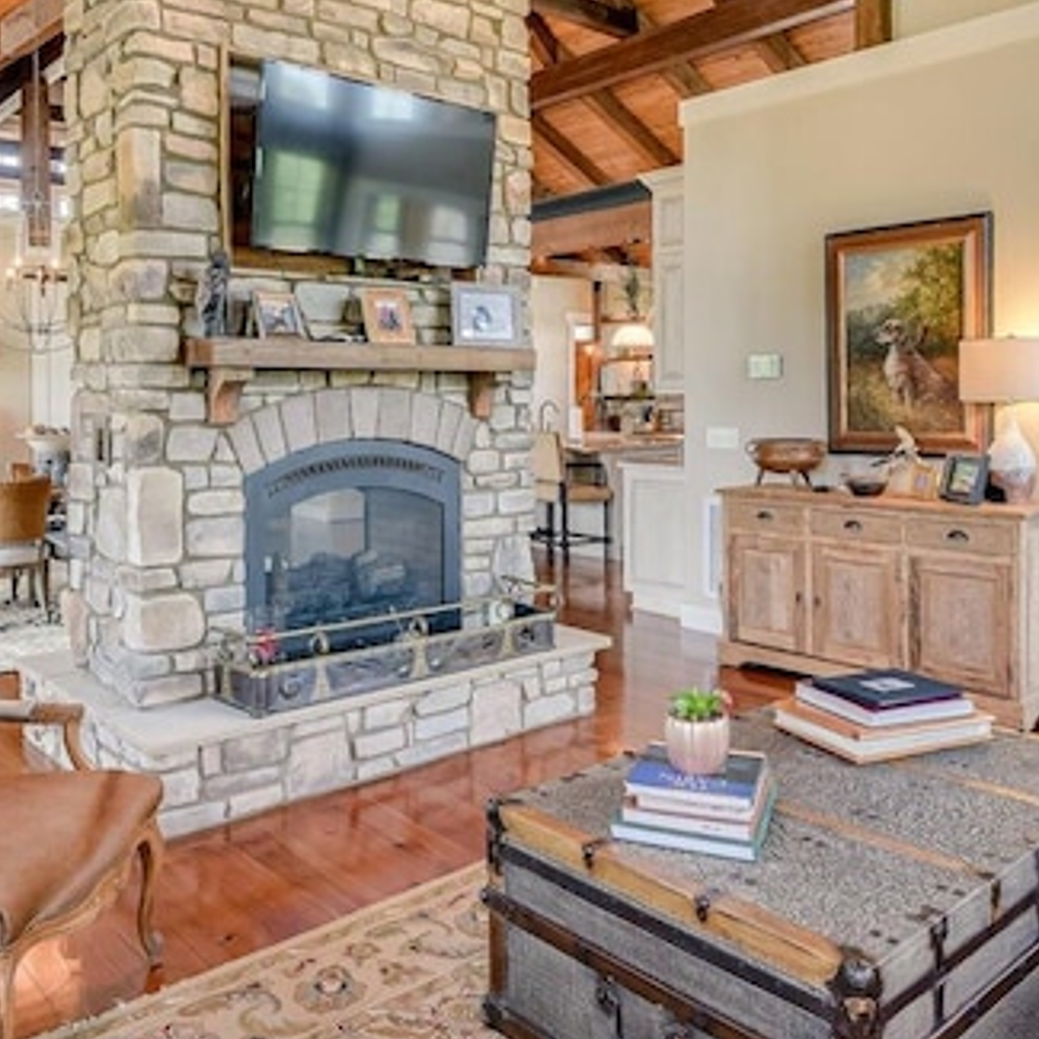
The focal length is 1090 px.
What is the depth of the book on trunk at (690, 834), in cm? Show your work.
Edge pixels: (610, 828), (764, 841)
Actual span ≈ 29.2 cm
Span in the image = √((764 − 610)² + (841 − 828)²) = 155 px
Distance = focal length × actual span / span in the image = 1090 × 29.2 / 155 = 205.3 cm
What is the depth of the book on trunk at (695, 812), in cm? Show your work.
Edge pixels: (620, 815), (769, 806)
Actual span ≈ 28.3 cm
Span in the image = √((769 − 620)² + (815 − 806)²) = 149 px
Distance = focal length × actual span / span in the image = 1090 × 28.3 / 149 = 207.0 cm
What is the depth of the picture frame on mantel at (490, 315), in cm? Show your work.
Edge pixels: (450, 319), (522, 319)
Actual span ≈ 29.9 cm
Span in the image = 522 − 450 = 72 px
Distance = focal length × actual span / span in the image = 1090 × 29.9 / 72 = 452.7 cm
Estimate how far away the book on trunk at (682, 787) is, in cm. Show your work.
Edge pixels: (624, 776), (766, 787)
Actual span ≈ 27.6 cm
Span in the image = √((766 − 624)² + (787 − 776)²) = 142 px
Distance = focal length × actual span / span in the image = 1090 × 27.6 / 142 = 211.9 cm
